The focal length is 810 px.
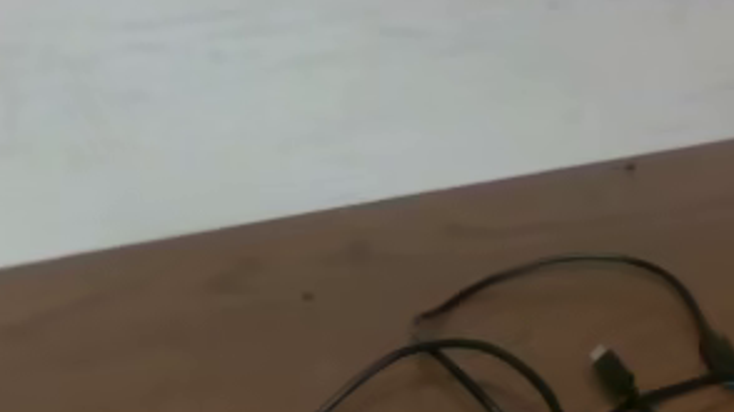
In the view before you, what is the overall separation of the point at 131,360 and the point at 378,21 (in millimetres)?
285

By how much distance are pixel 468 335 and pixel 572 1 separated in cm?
28.2

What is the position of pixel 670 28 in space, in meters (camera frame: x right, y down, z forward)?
(0.229, -0.132, 0.626)

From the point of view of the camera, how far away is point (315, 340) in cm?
46.0

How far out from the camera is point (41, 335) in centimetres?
49.7

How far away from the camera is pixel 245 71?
0.57 meters

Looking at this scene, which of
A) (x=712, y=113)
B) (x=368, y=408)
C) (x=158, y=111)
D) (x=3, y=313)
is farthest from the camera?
(x=712, y=113)

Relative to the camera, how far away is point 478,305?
0.48 meters

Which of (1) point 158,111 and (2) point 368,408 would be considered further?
(1) point 158,111

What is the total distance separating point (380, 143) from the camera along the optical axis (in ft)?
2.00

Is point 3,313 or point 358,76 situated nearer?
point 3,313

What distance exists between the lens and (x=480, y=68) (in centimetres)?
60.6

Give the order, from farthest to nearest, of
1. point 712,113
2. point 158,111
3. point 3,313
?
point 712,113
point 158,111
point 3,313

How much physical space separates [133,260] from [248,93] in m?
0.14

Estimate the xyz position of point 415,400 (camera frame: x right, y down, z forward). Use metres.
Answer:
(0.024, 0.098, 0.399)

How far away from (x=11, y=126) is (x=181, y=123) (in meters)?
0.11

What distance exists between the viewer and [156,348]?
0.47 metres

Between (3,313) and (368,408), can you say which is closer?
(368,408)

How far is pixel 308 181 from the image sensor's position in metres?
0.61

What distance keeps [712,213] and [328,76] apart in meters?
0.28

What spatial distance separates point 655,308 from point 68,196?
40.0 centimetres

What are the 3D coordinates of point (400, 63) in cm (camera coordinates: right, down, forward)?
(2.4, -10.0, 59.1)

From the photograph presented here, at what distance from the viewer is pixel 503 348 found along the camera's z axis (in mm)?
436
